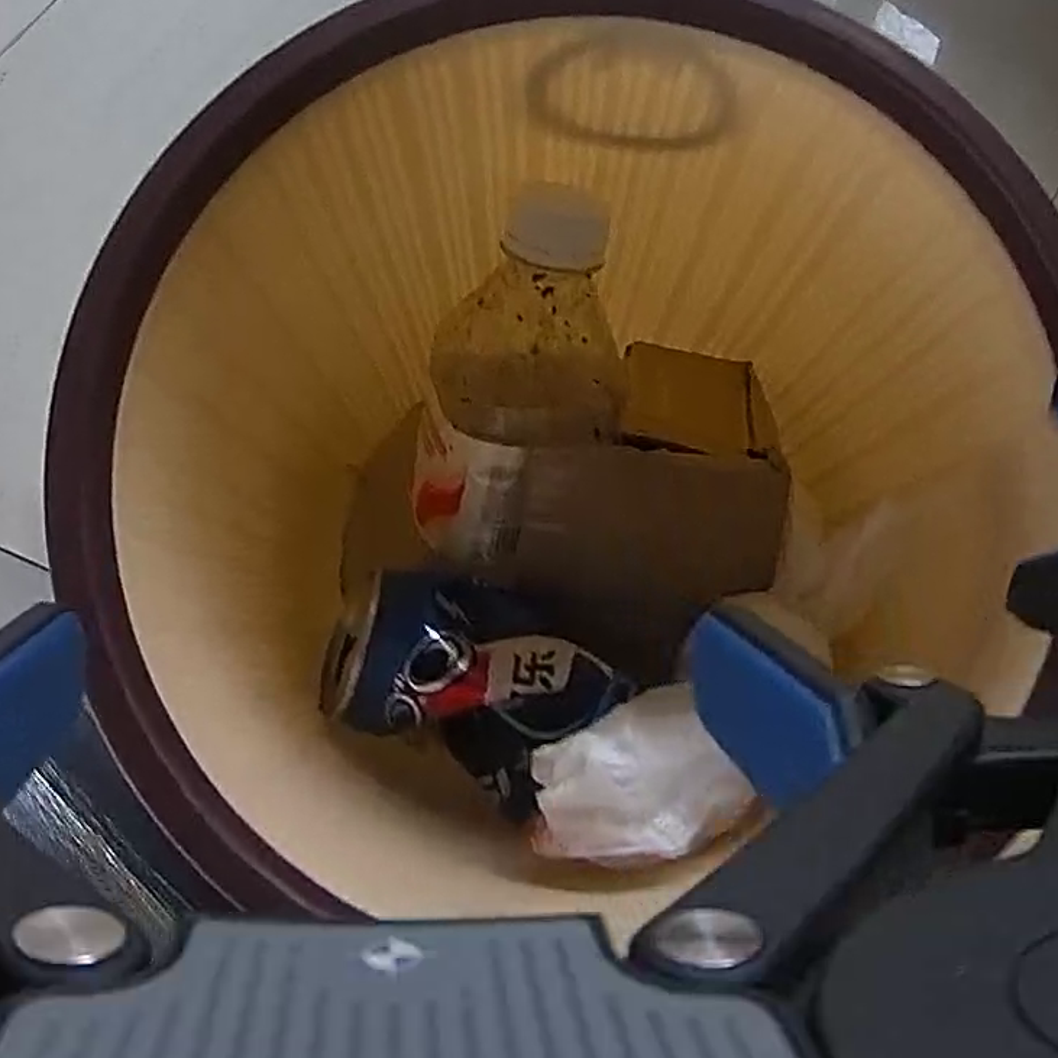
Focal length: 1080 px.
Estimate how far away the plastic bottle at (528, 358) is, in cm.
34.9
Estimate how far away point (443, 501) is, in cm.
36.1
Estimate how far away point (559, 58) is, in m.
0.283
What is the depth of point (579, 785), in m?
0.269
